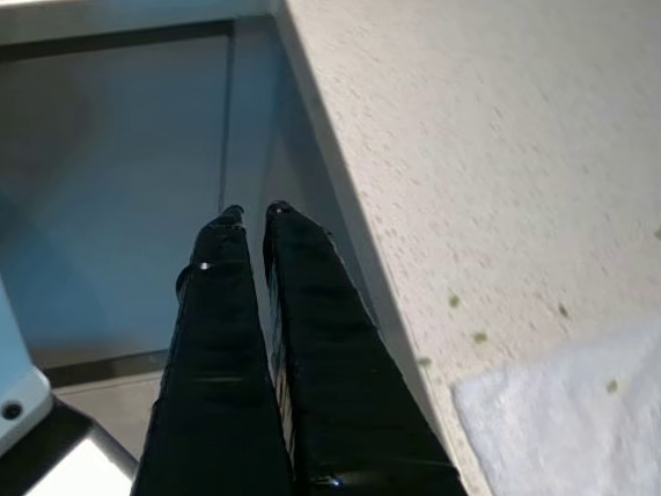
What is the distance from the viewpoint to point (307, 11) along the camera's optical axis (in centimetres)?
59.4

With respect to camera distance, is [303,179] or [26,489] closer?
[26,489]

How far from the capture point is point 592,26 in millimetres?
620

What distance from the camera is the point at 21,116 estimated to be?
668 mm

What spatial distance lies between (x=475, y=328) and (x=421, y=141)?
0.144 meters

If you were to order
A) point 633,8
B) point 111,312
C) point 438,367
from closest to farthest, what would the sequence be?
point 438,367 < point 633,8 < point 111,312

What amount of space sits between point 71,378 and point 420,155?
0.861 metres

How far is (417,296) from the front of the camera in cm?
47.1

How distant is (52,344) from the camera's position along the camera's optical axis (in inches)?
42.03

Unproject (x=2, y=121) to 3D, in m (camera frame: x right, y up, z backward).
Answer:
(-0.308, 0.120, -0.665)

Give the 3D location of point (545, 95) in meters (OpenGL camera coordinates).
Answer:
(0.152, 0.110, -0.574)

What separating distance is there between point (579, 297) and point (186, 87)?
0.386 metres

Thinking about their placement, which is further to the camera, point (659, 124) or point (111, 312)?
point (111, 312)

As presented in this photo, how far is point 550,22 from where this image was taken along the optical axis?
2.022 ft

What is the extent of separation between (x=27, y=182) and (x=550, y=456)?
0.574 meters

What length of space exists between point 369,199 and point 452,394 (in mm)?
139

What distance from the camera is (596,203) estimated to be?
528 mm

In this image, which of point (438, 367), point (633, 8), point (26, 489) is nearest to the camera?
point (26, 489)

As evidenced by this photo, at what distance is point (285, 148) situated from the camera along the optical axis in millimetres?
727

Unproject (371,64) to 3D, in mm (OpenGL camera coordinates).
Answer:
(27, 136, -572)

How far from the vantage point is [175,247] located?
911mm

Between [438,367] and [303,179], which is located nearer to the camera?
[438,367]

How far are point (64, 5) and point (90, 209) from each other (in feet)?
0.971
